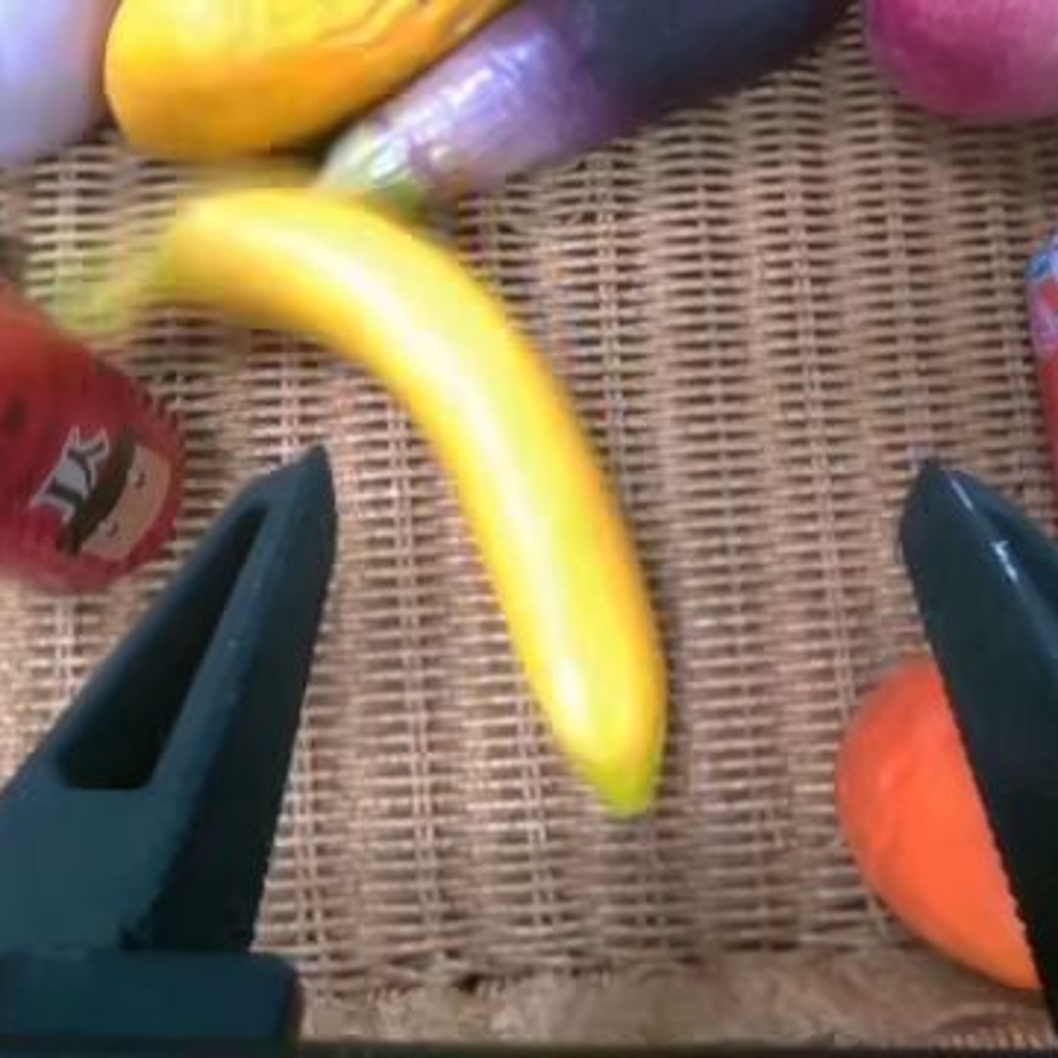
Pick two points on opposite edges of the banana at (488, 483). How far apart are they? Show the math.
Actual span ~ 16.1 cm
Edge pixels: (226, 189), (666, 682)
Apparent span = sqrt((666 - 226)**2 + (682 - 189)**2) = 661 px
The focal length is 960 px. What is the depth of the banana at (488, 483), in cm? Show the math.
Depth = focal length * actual span / apparent span = 960 * 16.1 / 661 = 23.4 cm
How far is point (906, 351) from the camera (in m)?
0.272
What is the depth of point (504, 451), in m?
0.217
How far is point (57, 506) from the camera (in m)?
0.187
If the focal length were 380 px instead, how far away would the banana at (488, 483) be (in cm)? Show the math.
Depth = focal length * actual span / apparent span = 380 * 16.1 / 661 = 9.3 cm
